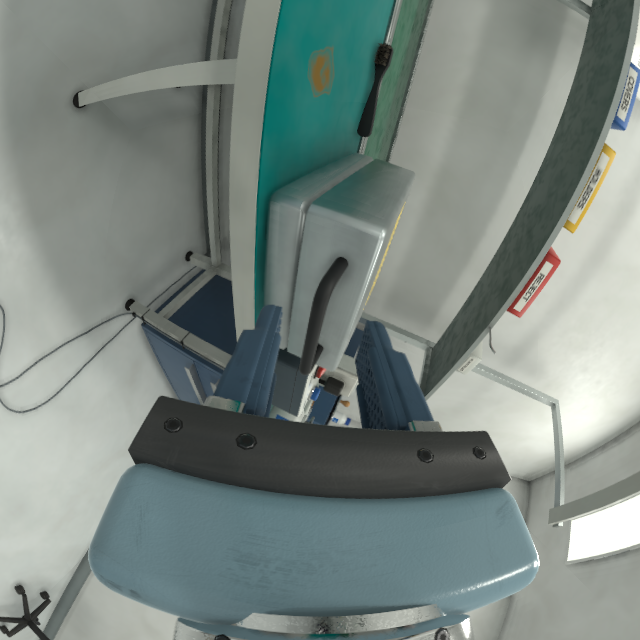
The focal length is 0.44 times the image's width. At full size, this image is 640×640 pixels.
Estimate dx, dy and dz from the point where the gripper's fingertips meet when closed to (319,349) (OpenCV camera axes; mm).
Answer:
(-1, 19, 106)

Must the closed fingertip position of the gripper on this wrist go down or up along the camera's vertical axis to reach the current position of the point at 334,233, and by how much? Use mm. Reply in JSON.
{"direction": "up", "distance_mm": 66}

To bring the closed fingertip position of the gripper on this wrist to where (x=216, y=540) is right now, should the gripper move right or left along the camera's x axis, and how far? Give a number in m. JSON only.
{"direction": "left", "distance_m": 0.018}

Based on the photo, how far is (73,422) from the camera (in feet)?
2.449

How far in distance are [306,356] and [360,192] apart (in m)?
0.138

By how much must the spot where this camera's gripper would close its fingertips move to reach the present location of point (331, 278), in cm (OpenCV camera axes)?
(0.7, -3.4, 2.0)

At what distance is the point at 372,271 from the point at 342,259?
23 millimetres

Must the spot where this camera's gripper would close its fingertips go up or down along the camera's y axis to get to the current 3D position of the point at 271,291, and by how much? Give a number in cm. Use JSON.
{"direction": "up", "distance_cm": 3.4}

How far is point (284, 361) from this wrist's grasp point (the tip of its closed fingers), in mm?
201

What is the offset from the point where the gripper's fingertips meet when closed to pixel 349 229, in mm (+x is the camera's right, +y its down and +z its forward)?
(19, -67, 21)

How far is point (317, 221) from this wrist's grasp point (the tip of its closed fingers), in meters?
0.079

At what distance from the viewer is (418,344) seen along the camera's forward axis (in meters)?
1.004

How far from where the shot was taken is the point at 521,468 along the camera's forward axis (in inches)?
58.48

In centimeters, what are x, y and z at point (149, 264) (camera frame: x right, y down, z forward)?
(-67.7, -22.0, 94.9)

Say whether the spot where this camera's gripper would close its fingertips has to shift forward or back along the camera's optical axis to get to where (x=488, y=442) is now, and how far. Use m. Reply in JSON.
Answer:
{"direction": "back", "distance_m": 0.088}

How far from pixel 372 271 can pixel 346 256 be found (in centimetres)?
2.1

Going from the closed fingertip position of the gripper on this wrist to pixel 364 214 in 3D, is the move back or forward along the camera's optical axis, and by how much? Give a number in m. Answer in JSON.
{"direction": "forward", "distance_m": 0.025}

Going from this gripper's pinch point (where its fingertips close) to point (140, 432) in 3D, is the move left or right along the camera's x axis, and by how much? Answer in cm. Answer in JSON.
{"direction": "left", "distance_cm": 4.1}

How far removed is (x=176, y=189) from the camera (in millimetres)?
905

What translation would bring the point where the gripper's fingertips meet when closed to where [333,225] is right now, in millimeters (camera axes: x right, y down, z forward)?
(9, -71, 24)
